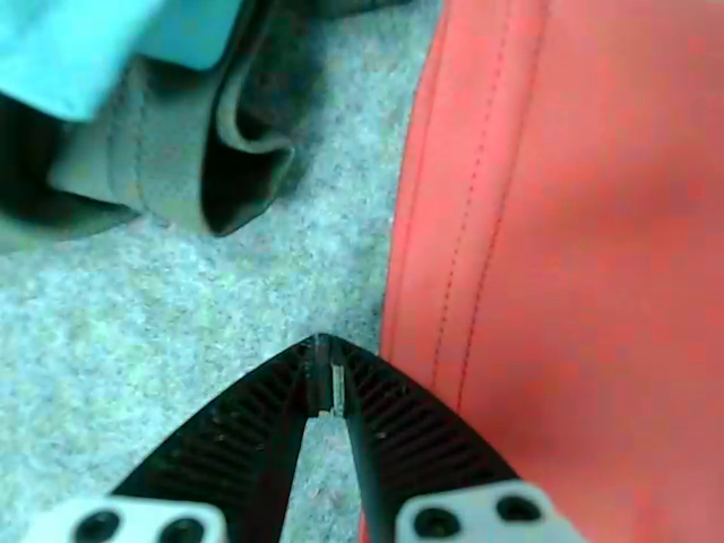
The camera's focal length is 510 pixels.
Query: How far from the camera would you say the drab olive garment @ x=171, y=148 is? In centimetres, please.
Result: 8.6
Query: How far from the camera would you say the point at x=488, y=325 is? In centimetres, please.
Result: 11.3
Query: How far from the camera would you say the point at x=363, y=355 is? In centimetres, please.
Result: 11.1
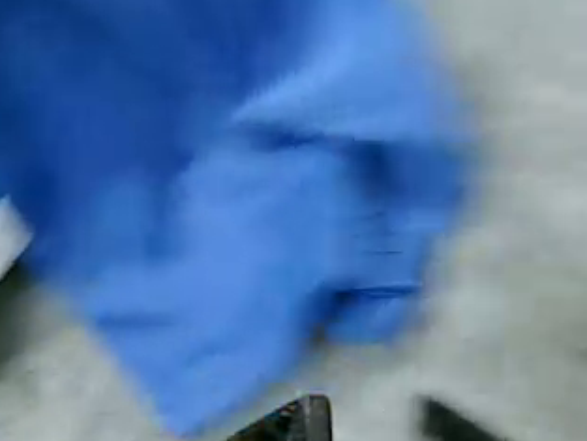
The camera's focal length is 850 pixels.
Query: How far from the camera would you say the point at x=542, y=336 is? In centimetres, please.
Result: 23.9
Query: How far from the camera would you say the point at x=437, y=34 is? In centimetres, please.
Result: 26.5
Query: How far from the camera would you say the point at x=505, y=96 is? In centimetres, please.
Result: 25.9
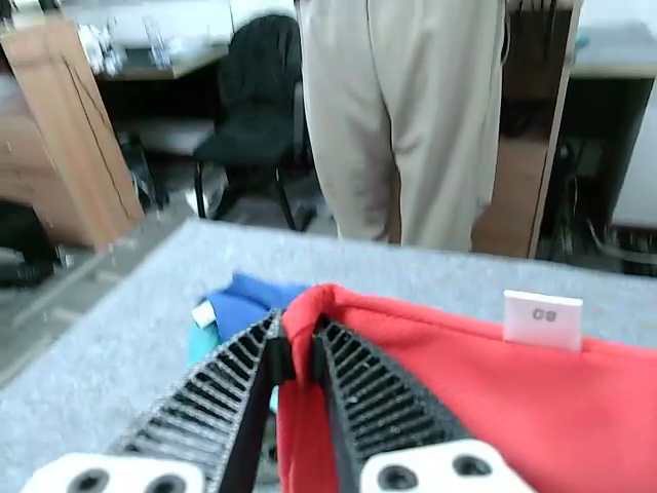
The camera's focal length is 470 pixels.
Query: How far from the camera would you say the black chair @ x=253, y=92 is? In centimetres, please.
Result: 185.2
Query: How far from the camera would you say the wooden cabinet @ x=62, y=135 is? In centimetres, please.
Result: 178.4
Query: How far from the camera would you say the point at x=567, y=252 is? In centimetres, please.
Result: 151.7
